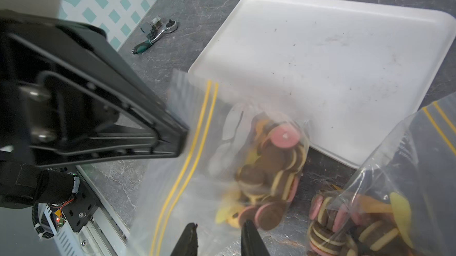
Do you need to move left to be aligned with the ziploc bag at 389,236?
no
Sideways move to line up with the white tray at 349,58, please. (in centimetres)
My estimate is 22 centimetres right.
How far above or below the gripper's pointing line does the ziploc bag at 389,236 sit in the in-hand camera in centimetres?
Looks like 6 centimetres down.
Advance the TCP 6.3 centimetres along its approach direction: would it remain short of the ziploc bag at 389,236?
no
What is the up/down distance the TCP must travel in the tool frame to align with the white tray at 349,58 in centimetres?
7 centimetres up in the wrist view.
